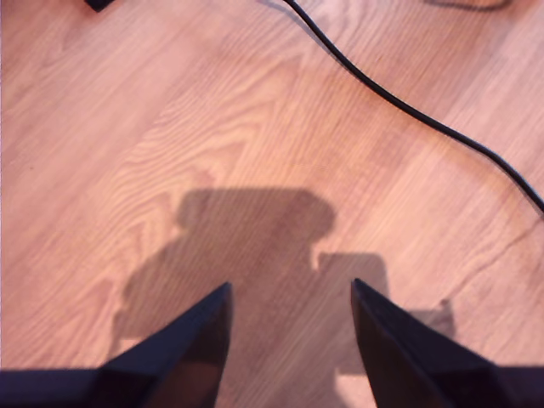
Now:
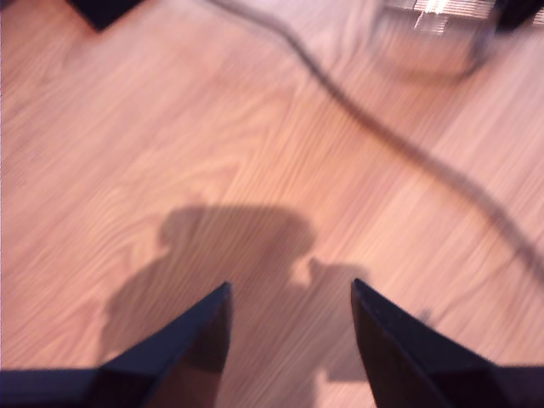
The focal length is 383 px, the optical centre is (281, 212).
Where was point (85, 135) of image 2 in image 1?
[88, 115]
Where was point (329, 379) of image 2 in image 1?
hidden
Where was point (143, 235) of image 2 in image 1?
[152, 213]
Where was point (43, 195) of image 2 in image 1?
[52, 181]
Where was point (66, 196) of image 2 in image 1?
[74, 180]
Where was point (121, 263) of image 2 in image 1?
[132, 244]
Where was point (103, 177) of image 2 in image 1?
[109, 157]
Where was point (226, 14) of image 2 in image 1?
out of view
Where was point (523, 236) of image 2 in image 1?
out of view
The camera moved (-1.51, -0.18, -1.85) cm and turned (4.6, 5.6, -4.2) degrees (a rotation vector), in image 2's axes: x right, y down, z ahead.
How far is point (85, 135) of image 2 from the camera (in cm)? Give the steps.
Same point in image 1: (88, 115)
Lens distortion: small
With the camera's turn undone = (88, 115) rotated by (-4.6, -5.6, 4.2) degrees = (50, 127)
Parallax in x = 50 - 85 = -35 px
Pixels from centre = 50 - 281 = -231 px
Depth = (focal length × move right - pixels from centre × move ahead) / parallax = (383 × (-1.51) - (-231) × (-1.85)) / (-35) = (-578.33 - 427.35) / (-35) = -1005.68 / (-35) = 28.7 cm
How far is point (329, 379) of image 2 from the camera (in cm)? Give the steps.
Same point in image 1: hidden, so can't triangulate
Depth ≈ 22.7 cm
